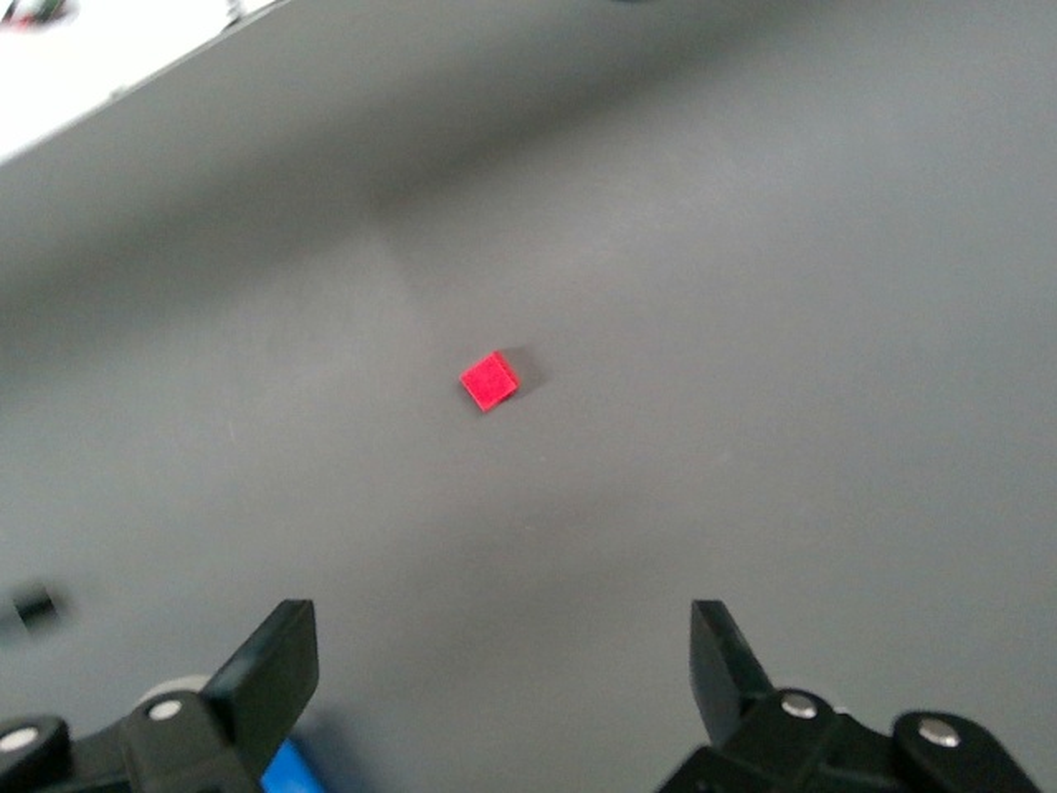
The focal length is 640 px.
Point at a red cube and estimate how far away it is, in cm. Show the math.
Position in the image: (489, 380)
Edges: (471, 395), (511, 366)
Size in the image = sqrt((511 - 471)^2 + (395 - 366)^2) = 49 px
Physical size ≈ 4.5 cm
Distance from the camera = focal length * physical size / size in the image = 640 * 4.5 / 49 = 58.8 cm
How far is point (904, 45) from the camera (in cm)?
51.9
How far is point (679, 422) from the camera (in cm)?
57.5
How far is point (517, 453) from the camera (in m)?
0.588
